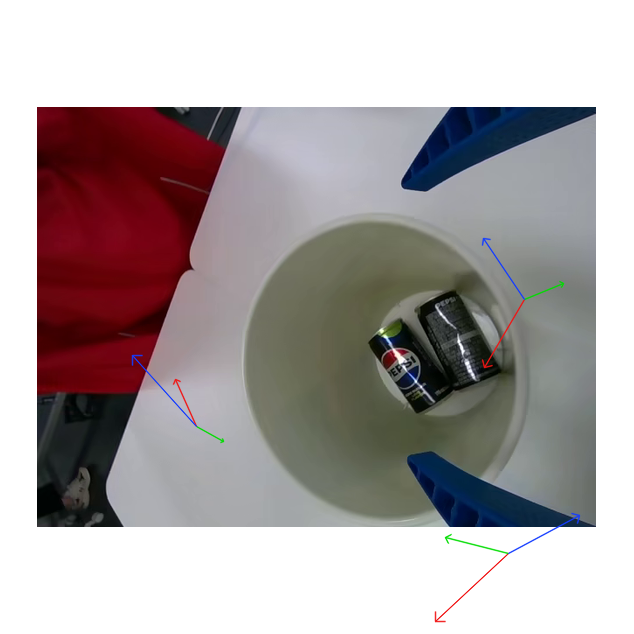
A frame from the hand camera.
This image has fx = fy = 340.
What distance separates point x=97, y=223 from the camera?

0.553 meters

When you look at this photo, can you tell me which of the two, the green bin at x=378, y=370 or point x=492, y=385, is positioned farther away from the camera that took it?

The green bin at x=378, y=370

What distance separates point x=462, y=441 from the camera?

0.299 meters

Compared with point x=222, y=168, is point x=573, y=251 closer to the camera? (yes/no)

Yes

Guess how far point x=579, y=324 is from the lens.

0.347 meters

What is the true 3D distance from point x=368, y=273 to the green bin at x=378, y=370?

0.155 meters

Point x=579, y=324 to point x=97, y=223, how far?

0.680 meters

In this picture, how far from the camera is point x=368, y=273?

0.342 meters

